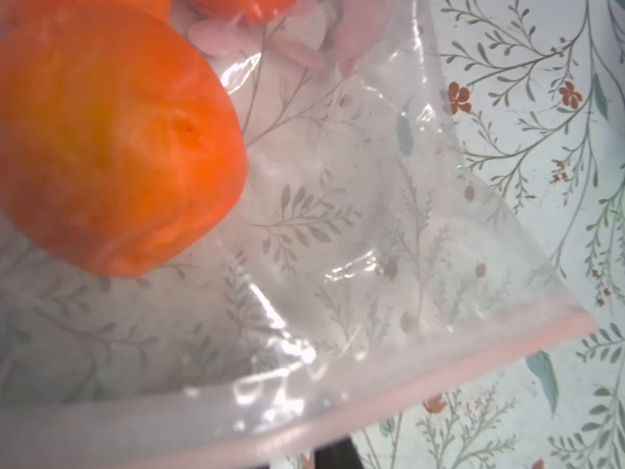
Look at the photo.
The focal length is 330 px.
Q: depth of the zip-top bag at (328,243)
I need it in centimetres. Return JSON.
A: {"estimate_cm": 15.4}
Q: In this picture, how far from the camera is pixel (255,76) (centimetres)? Return JSON.
A: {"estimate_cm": 15.7}
Q: Pixel (133,102) vs pixel (595,19), which is nearer the lens? Return JSON.
A: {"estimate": "pixel (133,102)"}
Q: From where this photo was taken, how far away is pixel (593,277) (centimetres)? Return JSON.
A: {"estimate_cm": 18.8}
Q: How far does the zip-top bag at (328,243) sit from pixel (499,176) (centimetres)? Return JSON.
A: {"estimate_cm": 10.3}
Q: Depth-wise, which is further back, pixel (519,63) or pixel (147,296)? Return JSON.
A: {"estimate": "pixel (519,63)"}
Q: Pixel (499,176) — depth (centimetres)? Return JSON.
A: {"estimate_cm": 18.5}
